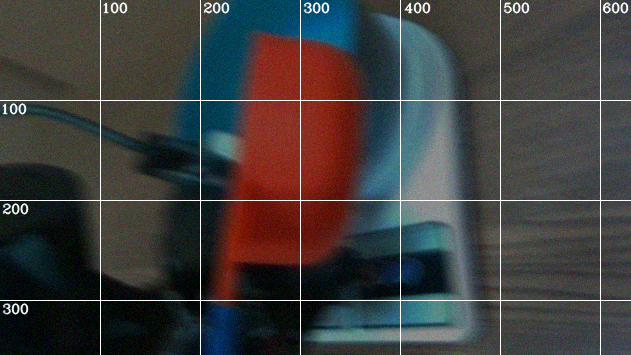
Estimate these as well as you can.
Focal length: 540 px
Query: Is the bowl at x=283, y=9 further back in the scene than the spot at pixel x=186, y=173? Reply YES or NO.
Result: YES.
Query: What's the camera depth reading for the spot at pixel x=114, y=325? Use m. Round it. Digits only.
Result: 0.22
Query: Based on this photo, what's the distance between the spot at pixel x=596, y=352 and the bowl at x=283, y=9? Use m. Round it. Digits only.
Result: 0.27
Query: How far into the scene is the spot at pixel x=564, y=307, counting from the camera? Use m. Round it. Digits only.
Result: 0.28
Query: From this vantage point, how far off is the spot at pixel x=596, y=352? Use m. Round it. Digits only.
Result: 0.27
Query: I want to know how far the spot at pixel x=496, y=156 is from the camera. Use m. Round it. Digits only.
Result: 0.33
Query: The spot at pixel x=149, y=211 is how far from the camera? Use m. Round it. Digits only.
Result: 0.60
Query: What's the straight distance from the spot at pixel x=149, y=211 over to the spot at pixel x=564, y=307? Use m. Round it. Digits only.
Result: 0.44
